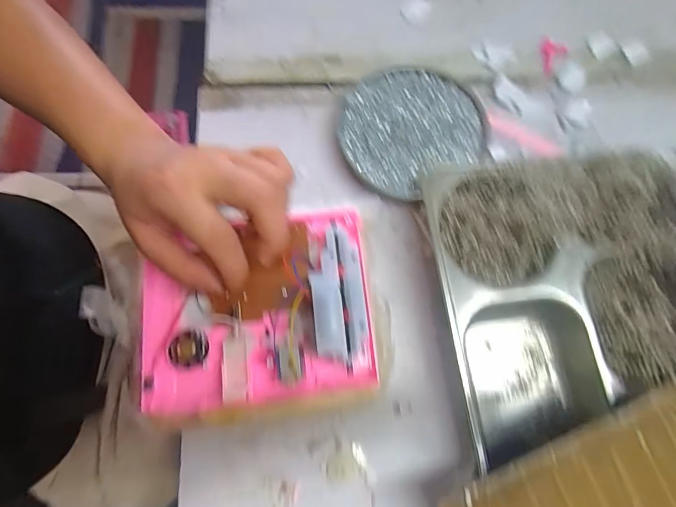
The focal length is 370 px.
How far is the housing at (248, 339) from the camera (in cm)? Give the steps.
Endpoints: (139, 339), (369, 299)
Physical size ≈ 16.7 cm
Apparent size = sqrt((369 - 139)^2 + (339 - 299)^2) = 233 px
Depth = focal length * physical size / apparent size = 370 * 16.7 / 233 = 26.5 cm
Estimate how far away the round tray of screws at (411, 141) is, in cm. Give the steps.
Endpoints: (336, 134), (488, 134)
Physical size ≈ 14.2 cm
Apparent size = 488 - 336 = 152 px
Depth = focal length * physical size / apparent size = 370 * 14.2 / 152 = 34.6 cm
